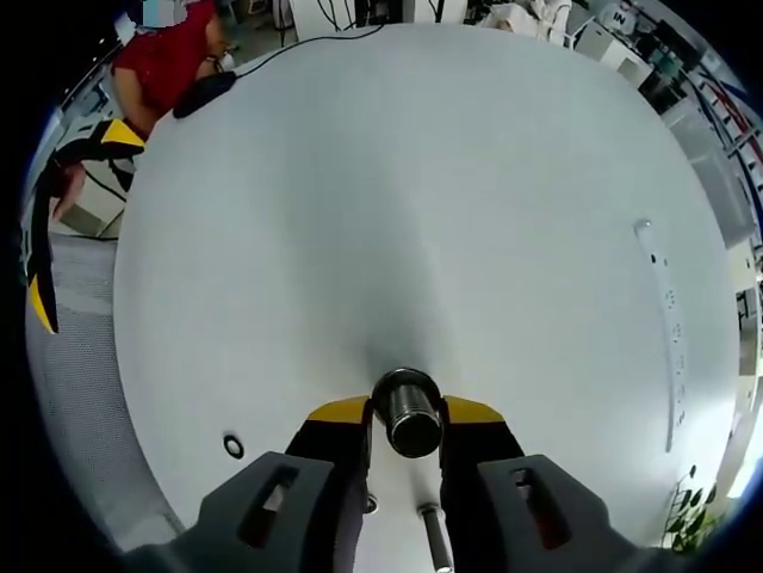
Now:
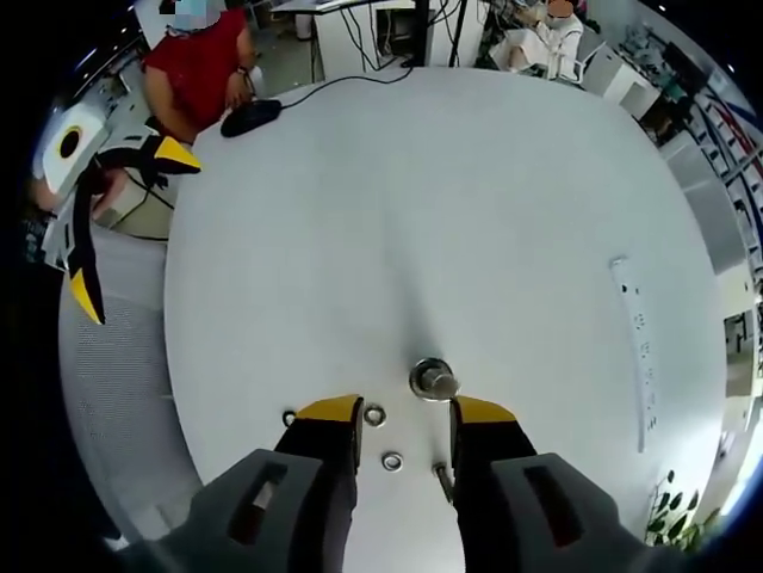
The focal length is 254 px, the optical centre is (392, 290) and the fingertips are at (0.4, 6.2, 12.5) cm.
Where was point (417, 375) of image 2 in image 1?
[388, 392]
